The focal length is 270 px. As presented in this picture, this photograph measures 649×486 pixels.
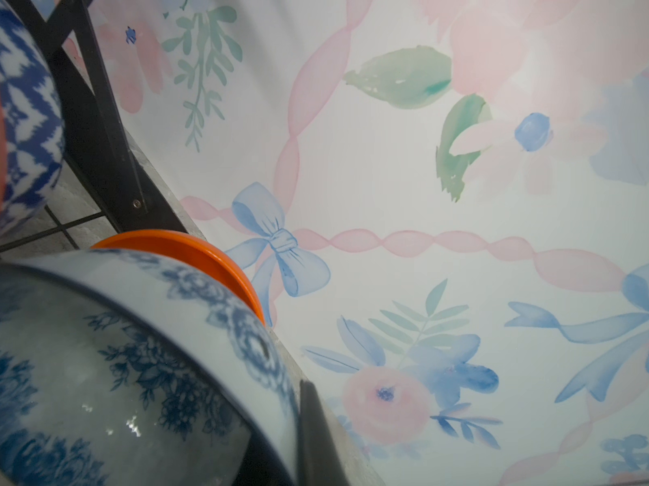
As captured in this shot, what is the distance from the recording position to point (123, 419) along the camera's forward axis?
0.362 feet

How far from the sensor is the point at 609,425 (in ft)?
1.269

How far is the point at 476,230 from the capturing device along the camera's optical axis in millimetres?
303

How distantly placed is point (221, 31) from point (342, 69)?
0.115 m

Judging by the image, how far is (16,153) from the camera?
7.4 cm

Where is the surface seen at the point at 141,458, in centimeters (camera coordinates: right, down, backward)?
(-8.0, 8.9, -10.9)

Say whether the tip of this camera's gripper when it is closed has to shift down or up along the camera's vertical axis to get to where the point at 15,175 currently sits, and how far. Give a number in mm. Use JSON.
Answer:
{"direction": "up", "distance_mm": 71}

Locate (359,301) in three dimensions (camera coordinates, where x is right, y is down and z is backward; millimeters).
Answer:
(39, 68, -340)

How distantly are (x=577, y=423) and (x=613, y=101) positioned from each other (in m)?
0.358

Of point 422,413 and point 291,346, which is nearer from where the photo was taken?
point 291,346

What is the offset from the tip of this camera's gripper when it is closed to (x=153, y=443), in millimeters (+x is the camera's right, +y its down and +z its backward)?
(-63, 34, -19)

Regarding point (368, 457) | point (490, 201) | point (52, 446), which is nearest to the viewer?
point (52, 446)

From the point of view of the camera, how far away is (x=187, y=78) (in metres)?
0.251

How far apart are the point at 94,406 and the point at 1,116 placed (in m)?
0.108

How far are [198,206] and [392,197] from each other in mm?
214

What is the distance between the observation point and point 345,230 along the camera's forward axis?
30.7 cm

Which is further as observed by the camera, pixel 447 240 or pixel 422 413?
pixel 422 413

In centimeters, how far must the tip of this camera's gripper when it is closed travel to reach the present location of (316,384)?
32.9

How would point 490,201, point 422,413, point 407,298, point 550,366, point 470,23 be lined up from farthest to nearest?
point 422,413 → point 550,366 → point 407,298 → point 490,201 → point 470,23

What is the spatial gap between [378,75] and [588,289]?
11.83 inches

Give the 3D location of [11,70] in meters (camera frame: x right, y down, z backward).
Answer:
(-0.096, -0.050, -0.072)

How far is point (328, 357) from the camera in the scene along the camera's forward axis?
0.374 m

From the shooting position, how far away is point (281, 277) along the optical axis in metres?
0.330

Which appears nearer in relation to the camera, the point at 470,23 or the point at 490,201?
the point at 470,23

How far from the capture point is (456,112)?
26.2 cm

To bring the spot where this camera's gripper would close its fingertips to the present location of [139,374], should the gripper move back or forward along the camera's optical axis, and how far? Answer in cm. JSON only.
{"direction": "forward", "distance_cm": 2.1}

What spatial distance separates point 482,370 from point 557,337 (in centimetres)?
8.5
